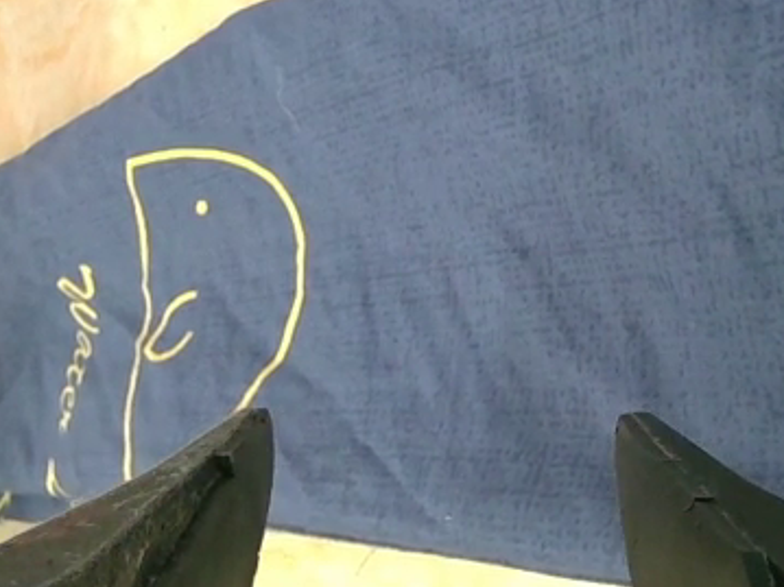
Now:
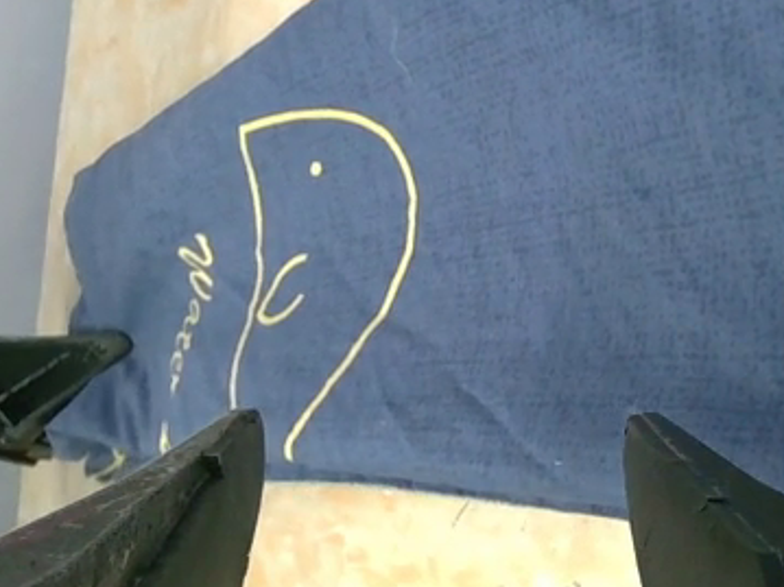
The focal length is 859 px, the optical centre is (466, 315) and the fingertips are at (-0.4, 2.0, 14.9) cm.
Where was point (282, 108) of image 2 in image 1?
[169, 144]
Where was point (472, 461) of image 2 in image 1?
[366, 513]
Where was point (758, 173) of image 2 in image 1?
[625, 243]
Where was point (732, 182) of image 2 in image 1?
[603, 249]
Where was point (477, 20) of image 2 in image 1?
[358, 77]
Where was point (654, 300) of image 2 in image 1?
[536, 356]
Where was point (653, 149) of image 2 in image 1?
[530, 212]
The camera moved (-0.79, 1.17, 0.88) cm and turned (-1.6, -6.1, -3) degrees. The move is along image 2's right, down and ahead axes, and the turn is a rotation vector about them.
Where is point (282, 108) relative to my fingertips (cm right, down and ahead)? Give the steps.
In image 1: (169, 144)
Lens distortion: small
Without the rotation = (169, 144) rotated by (1.6, 6.1, 3) degrees = (276, 112)
Shift in x = 276 - 282 = -6 px, too small to triangulate
Estimated depth ≈ 37.8 cm
Right of the camera = (x - centre x) × depth / focal length = (282 - 466) × 37.8 / 859 = -8.1 cm
Down from the camera = (y - centre y) × depth / focal length = (108 - 315) × 37.8 / 859 = -9.1 cm
Offset = (right, down, depth) - fingertips = (-8.1, -9.1, 37.8) - (-0.4, 2.0, 14.9) = (-7.7, -11.1, 22.9) cm
Is that point where the fingertips would close? no
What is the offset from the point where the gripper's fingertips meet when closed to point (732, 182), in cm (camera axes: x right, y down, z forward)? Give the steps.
In image 1: (603, 249)
Lens distortion: small
Without the rotation = (603, 249) rotated by (1.6, 6.1, 3) degrees = (703, 233)
Shift in y = 233 - 182 = 51 px
Pixels from centre = 233 - 315 = -82 px
Depth = (focal length × move down - pixels from centre × move ahead) / shift = (859 × 1.17 - (-82) × 0.88) / 51 = (1005.03 - (-72.16)) / 51 = 1077.19 / 51 = 21.1 cm
Right of the camera = (x - centre x) × depth / focal length = (732 - 466) × 21.1 / 859 = 6.5 cm
Down from the camera = (y - centre y) × depth / focal length = (182 - 315) × 21.1 / 859 = -3.3 cm
Offset = (right, down, depth) - fingertips = (6.5, -3.3, 21.1) - (-0.4, 2.0, 14.9) = (6.9, -5.3, 6.2) cm
Is that point where the fingertips would close? no
